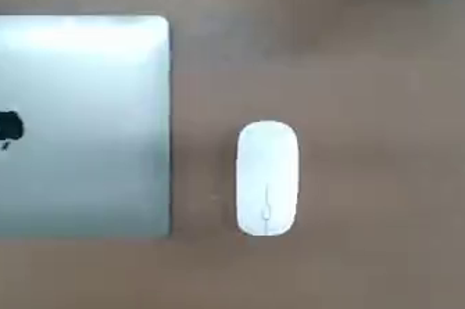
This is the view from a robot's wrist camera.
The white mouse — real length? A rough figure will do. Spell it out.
Eleven centimetres
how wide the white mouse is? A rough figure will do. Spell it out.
Six centimetres
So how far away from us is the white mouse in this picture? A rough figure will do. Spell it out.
Fifty-one centimetres
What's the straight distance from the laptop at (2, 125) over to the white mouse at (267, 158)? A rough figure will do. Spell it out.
Twenty-five centimetres
